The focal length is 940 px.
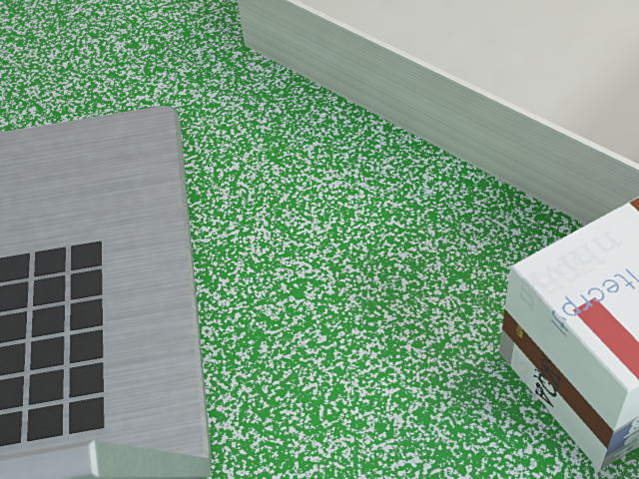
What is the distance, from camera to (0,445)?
16.77 inches

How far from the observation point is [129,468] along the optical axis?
0.238 meters

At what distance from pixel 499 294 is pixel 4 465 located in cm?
31.3

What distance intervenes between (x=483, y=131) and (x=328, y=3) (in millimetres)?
177

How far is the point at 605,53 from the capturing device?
1.885ft

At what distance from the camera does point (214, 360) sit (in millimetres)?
461

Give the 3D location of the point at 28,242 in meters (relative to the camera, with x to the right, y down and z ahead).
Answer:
(-0.155, 0.002, 0.502)

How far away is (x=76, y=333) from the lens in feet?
1.517

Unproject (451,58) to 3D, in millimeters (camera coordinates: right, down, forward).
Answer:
(82, -112, 582)

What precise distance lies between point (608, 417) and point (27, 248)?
30.4cm

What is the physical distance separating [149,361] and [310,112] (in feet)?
0.636

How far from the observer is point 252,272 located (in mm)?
493

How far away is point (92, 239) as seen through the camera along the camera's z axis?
0.500m

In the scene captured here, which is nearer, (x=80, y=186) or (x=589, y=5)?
(x=80, y=186)

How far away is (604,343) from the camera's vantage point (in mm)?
370

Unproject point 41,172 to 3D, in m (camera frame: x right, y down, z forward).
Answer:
(-0.158, -0.038, 0.534)

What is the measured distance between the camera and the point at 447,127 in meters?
0.522

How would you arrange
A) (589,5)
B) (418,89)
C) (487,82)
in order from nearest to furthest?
(418,89), (487,82), (589,5)

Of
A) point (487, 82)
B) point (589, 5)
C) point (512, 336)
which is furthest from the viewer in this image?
point (589, 5)

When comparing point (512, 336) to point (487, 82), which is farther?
point (487, 82)

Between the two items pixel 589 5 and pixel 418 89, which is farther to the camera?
pixel 589 5

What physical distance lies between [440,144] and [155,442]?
0.234 meters

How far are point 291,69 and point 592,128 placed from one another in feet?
0.613
